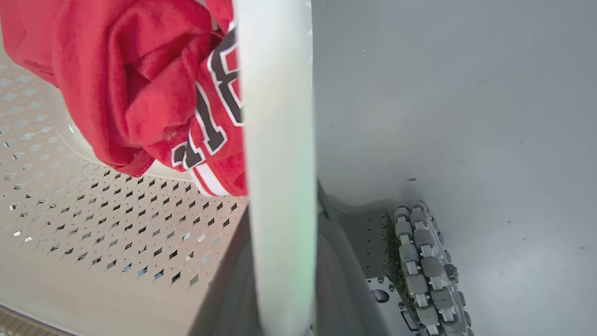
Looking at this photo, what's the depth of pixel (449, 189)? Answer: 465 mm.
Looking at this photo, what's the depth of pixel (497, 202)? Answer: 459 mm.
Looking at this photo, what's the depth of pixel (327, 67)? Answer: 414 mm.
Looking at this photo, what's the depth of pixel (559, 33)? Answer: 336 mm.
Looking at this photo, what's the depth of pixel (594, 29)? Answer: 327 mm.
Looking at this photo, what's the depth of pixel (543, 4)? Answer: 327 mm.
